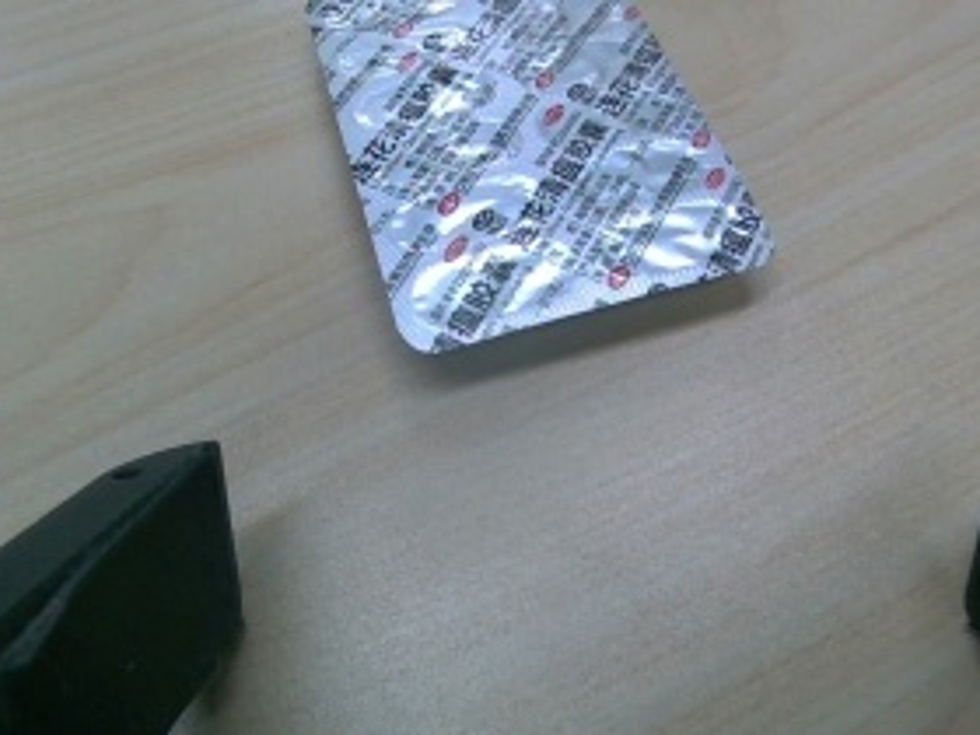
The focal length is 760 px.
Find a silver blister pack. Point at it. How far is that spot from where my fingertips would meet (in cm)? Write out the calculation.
Where the fingertips would meet: at (590, 470), depth: about 11.4 cm
Silver blister pack: at (558, 201), depth: about 11.7 cm
Forward = object depth - fingertip depth = 11.7 - 11.4 = 0.3 cm
Right of the fingertips: about -0.5 cm
Down from the fingertips: about -4.1 cm
Total distance = sqrt(forward^2 + right^2 + down^2) = sqrt(0.3^2 + (-0.5)^2 + (-4.1)^2) = 4.1 cm
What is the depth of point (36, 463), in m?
0.106
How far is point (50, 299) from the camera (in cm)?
11.8
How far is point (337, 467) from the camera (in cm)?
10.6
